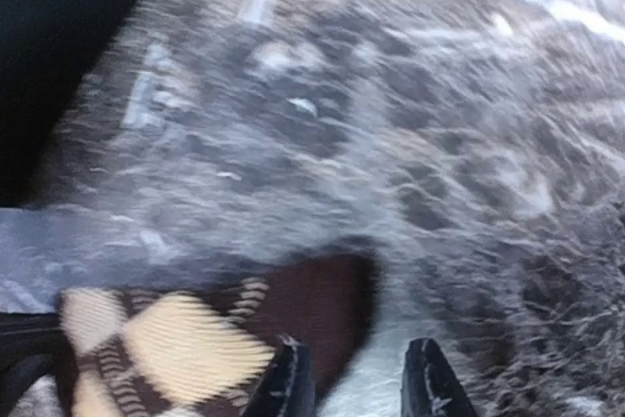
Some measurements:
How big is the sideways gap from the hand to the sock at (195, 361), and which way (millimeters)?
Just about 49 mm left.

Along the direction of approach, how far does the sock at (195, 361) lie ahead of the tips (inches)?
Roughly 1.0 in ahead of the tips.

